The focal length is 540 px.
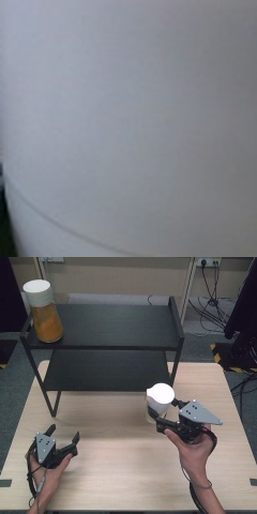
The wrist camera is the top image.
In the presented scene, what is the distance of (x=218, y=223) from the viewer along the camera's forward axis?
0.202ft

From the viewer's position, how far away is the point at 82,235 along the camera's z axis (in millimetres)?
67

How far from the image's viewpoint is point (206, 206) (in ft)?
0.198

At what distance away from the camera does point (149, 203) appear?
6.1cm

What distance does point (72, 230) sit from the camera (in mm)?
68

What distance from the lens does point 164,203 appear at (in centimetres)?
6.1
